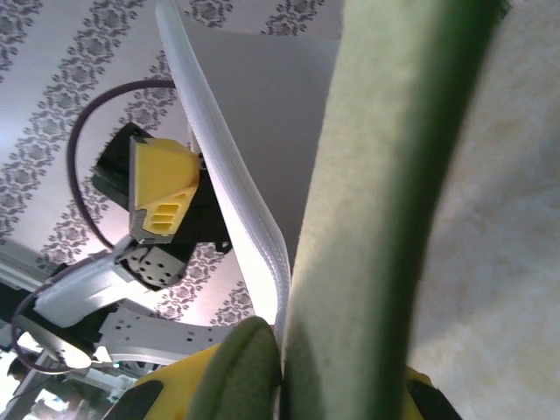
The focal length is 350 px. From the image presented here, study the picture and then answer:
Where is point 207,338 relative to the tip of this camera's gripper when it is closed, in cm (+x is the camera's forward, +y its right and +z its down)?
(39.4, -10.3, 14.1)

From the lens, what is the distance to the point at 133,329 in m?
0.467

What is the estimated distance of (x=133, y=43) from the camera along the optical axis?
2.130ft

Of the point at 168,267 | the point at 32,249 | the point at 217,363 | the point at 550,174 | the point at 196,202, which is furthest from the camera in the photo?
the point at 32,249

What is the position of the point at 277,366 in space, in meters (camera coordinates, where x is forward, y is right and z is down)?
(0.076, -0.001, 0.034)

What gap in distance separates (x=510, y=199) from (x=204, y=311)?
666mm

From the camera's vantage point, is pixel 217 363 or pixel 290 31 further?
pixel 290 31

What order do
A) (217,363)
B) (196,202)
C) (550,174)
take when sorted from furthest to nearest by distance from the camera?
(550,174) → (196,202) → (217,363)

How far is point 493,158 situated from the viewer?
19.07 inches

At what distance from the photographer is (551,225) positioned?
36.1 cm

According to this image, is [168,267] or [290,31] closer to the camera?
[168,267]

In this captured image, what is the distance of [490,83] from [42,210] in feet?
2.932

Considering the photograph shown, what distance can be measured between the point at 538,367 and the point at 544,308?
0.182ft

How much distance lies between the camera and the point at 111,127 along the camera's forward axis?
68.2cm

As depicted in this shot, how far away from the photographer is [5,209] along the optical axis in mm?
699

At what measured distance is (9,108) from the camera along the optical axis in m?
0.649

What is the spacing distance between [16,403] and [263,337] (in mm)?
993

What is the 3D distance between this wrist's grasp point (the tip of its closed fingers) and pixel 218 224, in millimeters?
166

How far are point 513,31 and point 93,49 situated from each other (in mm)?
776

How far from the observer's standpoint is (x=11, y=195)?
69.2cm

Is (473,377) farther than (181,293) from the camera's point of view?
No

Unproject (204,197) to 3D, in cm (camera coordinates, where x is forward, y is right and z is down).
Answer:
(23.6, -5.2, -1.1)

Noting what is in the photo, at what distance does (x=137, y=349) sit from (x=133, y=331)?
0.083 ft

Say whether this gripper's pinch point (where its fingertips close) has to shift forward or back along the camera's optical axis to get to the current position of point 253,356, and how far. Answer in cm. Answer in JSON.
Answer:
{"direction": "back", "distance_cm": 2.1}

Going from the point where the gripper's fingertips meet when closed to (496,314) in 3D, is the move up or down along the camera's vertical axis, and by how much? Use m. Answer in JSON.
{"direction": "down", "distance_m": 0.071}

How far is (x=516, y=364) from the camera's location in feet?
1.038

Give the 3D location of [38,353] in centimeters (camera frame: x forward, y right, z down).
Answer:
(50.6, -35.8, 20.7)
